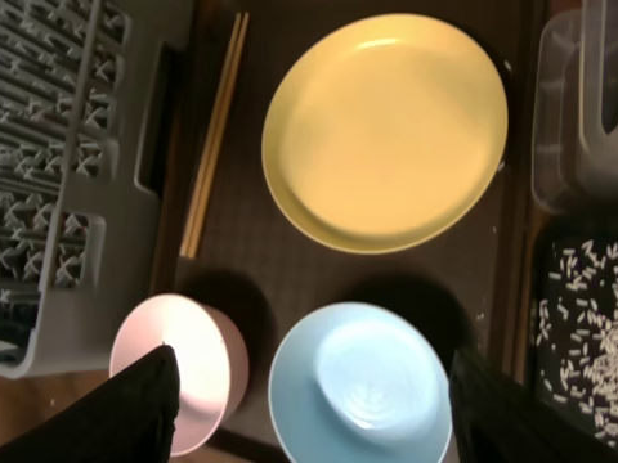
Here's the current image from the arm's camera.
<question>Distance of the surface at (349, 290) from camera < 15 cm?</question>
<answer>no</answer>
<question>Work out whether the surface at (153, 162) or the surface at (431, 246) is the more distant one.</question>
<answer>the surface at (153, 162)</answer>
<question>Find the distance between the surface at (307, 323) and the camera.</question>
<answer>28.8 cm</answer>
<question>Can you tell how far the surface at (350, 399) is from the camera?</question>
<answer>30.2 cm</answer>
